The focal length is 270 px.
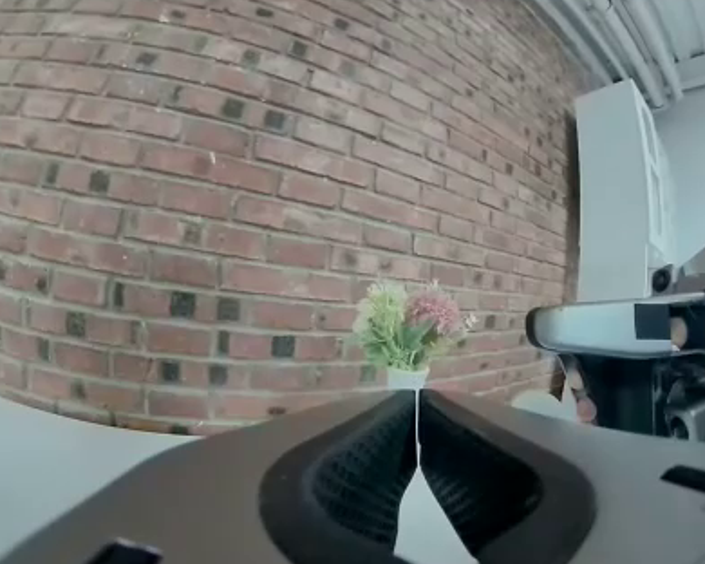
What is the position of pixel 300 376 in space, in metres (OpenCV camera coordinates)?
(-0.105, 0.187, 0.544)

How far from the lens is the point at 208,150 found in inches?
18.03

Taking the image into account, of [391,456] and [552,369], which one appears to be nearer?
[391,456]

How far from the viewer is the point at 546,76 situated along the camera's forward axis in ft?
2.68

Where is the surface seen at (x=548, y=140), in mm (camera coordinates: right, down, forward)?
(755, -568, 814)

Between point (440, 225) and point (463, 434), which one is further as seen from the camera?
point (440, 225)

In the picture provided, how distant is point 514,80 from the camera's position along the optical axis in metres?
0.73

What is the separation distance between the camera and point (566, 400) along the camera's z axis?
2.616ft

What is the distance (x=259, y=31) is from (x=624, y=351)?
75.6 cm

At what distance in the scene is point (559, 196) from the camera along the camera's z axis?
2.780 feet

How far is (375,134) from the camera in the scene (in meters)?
0.56

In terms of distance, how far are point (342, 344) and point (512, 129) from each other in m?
0.86

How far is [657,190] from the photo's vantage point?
2.085ft

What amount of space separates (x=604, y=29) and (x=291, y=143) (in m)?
1.99

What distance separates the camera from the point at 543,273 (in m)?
0.82

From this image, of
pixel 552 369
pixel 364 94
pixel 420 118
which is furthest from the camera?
pixel 552 369

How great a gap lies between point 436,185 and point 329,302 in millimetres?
386

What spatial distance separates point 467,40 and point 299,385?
1.10 meters

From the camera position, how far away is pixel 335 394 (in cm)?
57.2

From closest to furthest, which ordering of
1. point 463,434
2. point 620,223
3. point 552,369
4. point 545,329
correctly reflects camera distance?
point 463,434 → point 545,329 → point 620,223 → point 552,369

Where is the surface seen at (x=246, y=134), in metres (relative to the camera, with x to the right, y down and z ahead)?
(-0.209, -0.269, 0.477)

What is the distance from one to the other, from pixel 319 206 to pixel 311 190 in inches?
1.37

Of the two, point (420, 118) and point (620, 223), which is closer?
point (420, 118)
